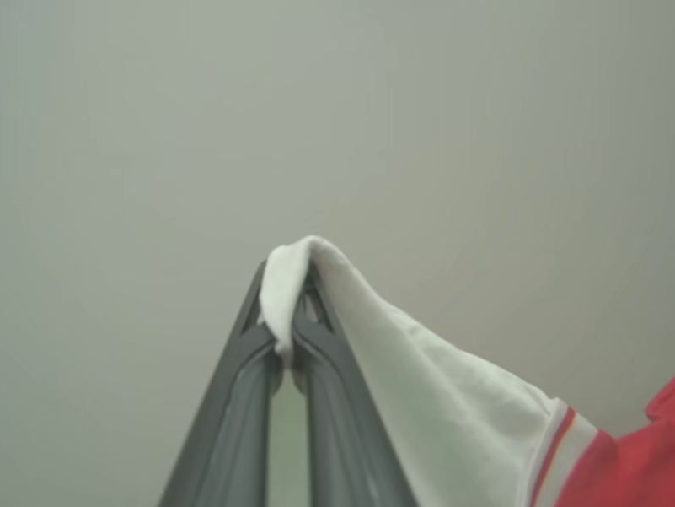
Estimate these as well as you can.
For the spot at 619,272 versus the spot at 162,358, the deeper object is the spot at 619,272.
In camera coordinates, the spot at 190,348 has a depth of 0.374 metres.
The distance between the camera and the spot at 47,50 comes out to 0.342 metres.
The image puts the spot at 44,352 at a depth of 0.350 metres.
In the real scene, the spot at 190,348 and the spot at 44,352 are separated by 0.141 metres, point to point.
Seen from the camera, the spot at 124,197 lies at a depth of 0.357 metres.
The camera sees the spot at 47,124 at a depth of 0.343 metres.
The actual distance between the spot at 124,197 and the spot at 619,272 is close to 0.542 metres.
